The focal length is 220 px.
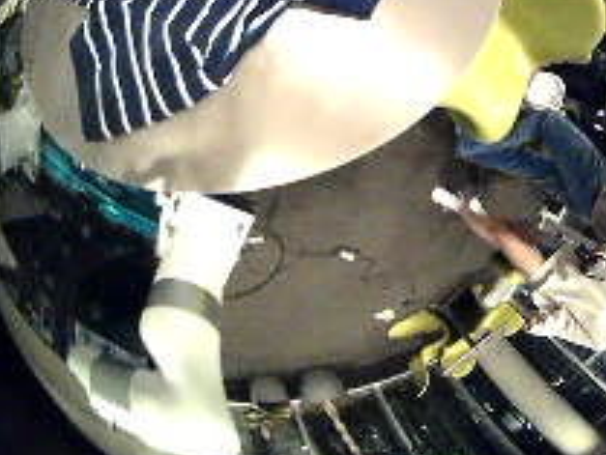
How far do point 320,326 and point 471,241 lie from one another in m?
1.582

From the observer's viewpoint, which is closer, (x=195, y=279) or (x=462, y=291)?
(x=195, y=279)

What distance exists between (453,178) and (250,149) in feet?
4.907

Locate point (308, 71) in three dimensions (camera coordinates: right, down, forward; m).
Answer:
(-0.002, -0.163, 0.193)

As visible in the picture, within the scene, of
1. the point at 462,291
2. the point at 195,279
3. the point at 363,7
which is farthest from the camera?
the point at 462,291

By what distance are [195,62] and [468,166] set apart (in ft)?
5.441

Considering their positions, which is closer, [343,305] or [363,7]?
[363,7]

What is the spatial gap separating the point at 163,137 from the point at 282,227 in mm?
1062

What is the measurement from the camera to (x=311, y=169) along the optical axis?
26.7 centimetres

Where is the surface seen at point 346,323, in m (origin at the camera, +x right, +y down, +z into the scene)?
(0.356, 0.901, 2.030)

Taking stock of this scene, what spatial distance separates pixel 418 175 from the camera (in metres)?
1.189

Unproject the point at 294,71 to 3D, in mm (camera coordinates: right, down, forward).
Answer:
(-17, -160, 192)

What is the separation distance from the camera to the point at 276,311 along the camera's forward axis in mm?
1756

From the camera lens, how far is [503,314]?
203.9 cm

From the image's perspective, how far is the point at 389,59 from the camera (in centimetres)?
18.8

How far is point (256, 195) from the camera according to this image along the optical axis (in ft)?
3.743

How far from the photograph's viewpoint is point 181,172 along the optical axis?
24.9cm

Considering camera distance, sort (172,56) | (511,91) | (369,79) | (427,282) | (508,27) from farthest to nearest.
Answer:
1. (427,282)
2. (511,91)
3. (508,27)
4. (369,79)
5. (172,56)

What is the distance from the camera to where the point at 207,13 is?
14.3cm

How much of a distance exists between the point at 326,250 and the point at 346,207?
0.332m

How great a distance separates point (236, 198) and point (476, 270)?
9.082 ft

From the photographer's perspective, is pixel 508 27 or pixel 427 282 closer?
pixel 508 27

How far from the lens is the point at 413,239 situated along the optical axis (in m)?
1.513
